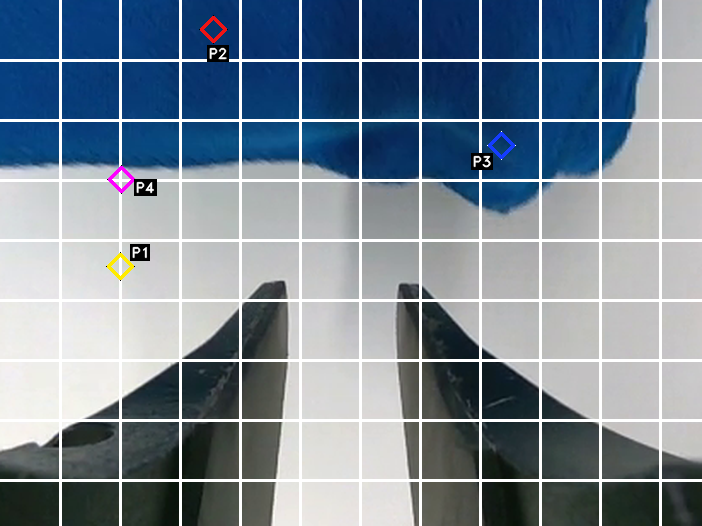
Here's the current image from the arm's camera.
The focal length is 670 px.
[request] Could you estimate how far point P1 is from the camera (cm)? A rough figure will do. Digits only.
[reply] 23
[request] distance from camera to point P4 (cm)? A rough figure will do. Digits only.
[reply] 22
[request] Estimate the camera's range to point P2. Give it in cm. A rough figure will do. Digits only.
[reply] 13
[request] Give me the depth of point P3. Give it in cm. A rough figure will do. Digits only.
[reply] 14
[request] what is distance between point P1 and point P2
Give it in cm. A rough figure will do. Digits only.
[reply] 12
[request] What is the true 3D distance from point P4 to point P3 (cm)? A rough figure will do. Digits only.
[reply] 14
